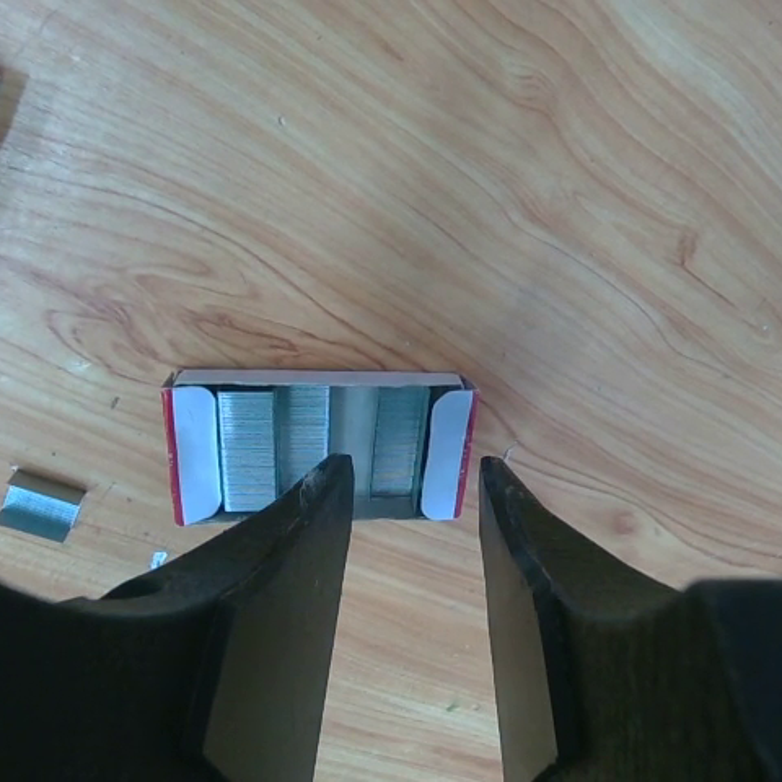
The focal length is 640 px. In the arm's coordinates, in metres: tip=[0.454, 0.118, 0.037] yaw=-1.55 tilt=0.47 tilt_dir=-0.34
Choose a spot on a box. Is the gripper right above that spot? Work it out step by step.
Box: pixel (248, 430)
Going straight down, the gripper lands at: (410, 454)
Offset right in the image ≈ -0.037 m
Offset up in the image ≈ 0.010 m
Image right, in the arm's axes = (cos(yaw), sin(yaw)) = (cos(-1.55), sin(-1.55)) = (0.021, -1.000)
Image up, in the arm's axes = (-sin(yaw), cos(yaw)) = (1.000, 0.021)
Move = offset right · image right + offset up · image up = -0.037 · (0.021, -1.000) + 0.010 · (1.000, 0.021) = (0.009, 0.037) m
Target = tip + move = (0.454, 0.118) + (0.009, 0.037) = (0.463, 0.155) m
Length of the move = √(0.009² + 0.037²) = 0.038 m
Lined up (within 0.02 m)? 0.038 ≥ 0.02, so no
